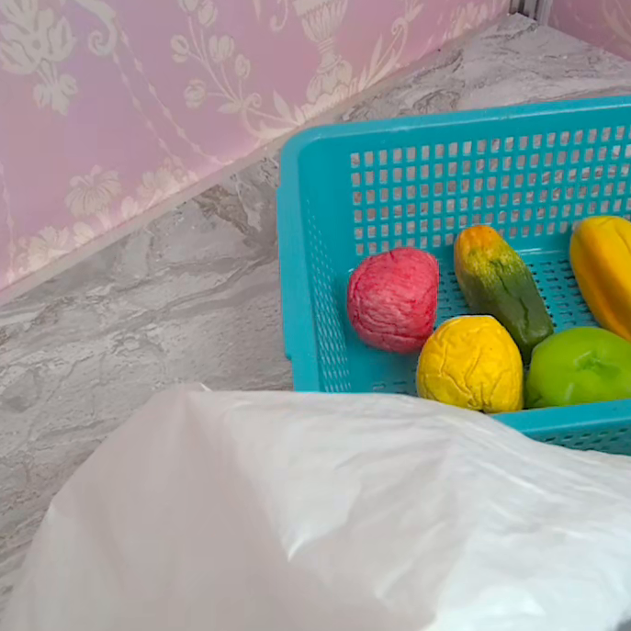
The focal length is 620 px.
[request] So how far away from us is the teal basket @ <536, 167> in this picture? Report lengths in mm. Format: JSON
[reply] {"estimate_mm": 479}
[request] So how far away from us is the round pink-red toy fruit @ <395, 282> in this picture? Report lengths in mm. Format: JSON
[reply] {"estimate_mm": 416}
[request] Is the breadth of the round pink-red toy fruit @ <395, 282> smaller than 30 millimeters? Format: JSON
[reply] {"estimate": false}
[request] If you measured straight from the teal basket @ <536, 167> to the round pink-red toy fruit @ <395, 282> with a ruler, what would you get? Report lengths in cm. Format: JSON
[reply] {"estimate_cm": 16.0}
